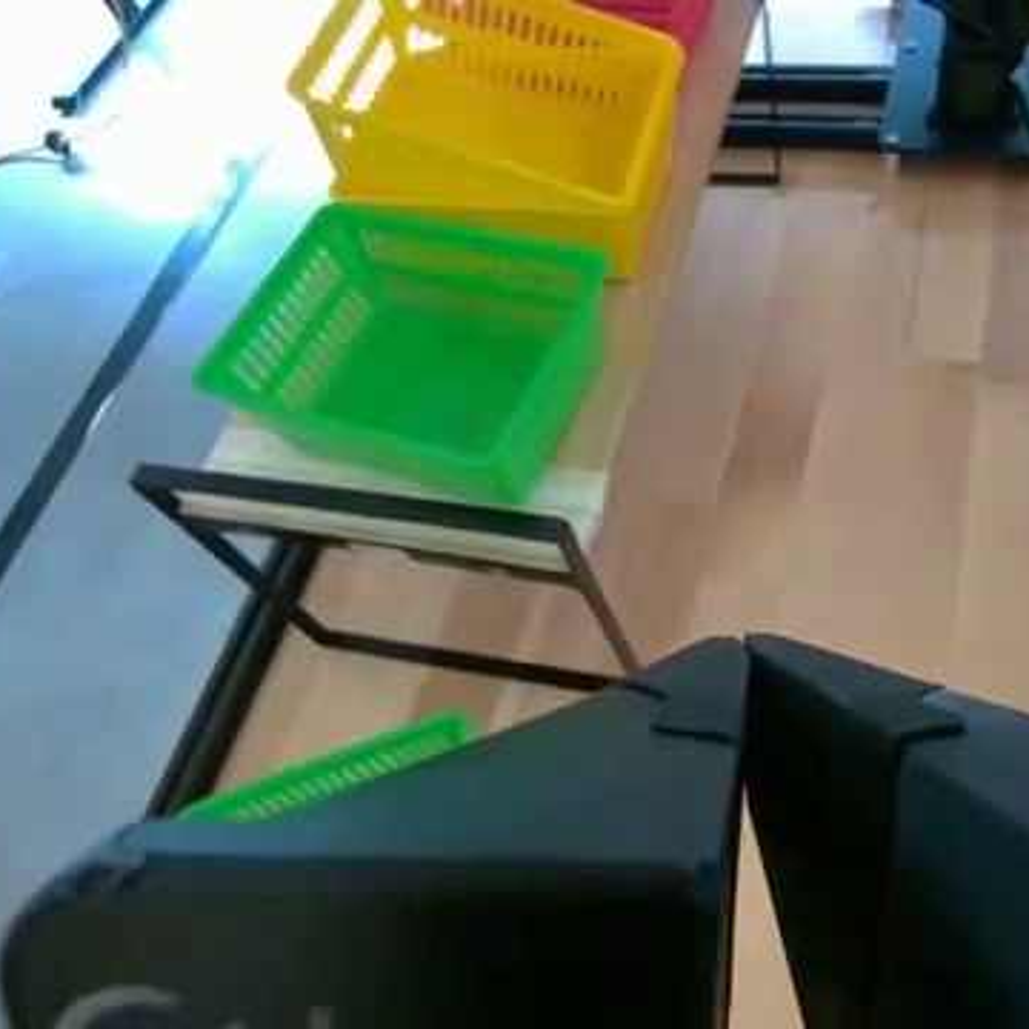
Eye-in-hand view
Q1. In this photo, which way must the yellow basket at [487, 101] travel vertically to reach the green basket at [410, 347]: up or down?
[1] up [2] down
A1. 2

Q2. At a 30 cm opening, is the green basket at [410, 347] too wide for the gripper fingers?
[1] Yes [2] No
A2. 2

